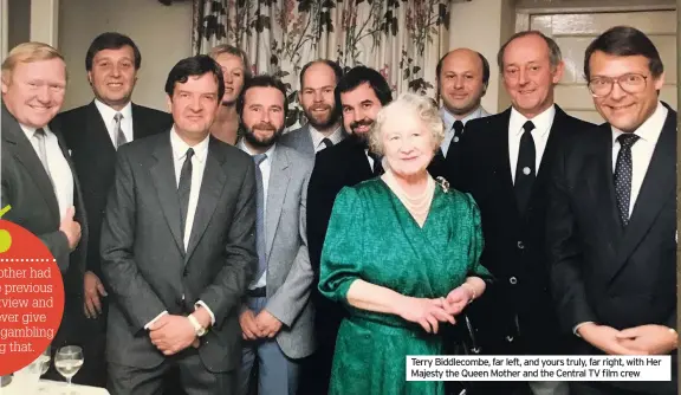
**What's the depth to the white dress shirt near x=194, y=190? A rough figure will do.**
3.3 m

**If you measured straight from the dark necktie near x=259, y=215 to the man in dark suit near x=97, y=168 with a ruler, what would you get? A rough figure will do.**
0.5 m

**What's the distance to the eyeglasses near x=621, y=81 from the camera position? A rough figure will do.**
3.1 m

